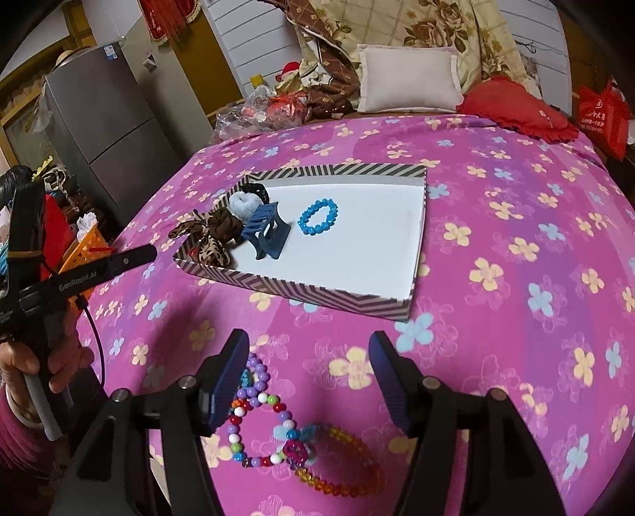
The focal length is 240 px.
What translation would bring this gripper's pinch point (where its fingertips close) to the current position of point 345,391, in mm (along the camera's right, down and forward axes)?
(31, 62, 51)

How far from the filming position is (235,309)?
10.90 inches

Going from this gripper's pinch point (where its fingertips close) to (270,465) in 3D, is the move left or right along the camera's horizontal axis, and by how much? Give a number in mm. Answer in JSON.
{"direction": "left", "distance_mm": 30}

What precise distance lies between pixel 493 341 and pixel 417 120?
593mm

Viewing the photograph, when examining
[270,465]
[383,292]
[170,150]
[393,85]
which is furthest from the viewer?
[170,150]

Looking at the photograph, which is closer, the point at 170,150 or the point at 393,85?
the point at 393,85

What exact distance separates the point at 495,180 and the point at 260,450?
0.467 m

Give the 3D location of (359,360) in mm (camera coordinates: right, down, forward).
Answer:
(45, 76, 194)

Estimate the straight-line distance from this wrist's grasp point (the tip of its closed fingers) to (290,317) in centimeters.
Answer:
11.9

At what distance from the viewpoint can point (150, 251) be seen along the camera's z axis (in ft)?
0.658

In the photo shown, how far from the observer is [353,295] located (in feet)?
0.647

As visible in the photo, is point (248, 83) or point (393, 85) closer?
point (393, 85)

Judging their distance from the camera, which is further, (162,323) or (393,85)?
(393,85)

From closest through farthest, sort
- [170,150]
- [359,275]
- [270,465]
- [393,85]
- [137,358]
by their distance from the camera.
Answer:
[270,465], [359,275], [137,358], [393,85], [170,150]

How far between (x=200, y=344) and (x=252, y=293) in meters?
0.089

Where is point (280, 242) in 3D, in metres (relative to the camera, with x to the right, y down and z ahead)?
(-0.033, -0.038, 0.318)

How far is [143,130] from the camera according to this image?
1.042m

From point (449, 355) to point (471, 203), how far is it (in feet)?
0.722

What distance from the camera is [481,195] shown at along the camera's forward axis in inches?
10.61

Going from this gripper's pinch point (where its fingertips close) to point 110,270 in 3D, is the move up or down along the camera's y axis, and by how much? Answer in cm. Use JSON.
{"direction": "up", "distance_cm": 3.7}

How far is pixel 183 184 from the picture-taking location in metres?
0.698

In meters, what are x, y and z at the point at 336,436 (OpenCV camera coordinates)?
(0.024, 0.127, 0.156)

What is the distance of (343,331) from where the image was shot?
0.217 meters

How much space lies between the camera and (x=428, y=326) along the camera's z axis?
0.630 ft

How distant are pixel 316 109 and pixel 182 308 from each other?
0.884 m

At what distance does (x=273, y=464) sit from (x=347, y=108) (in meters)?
1.031

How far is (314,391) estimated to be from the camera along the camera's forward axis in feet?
0.616
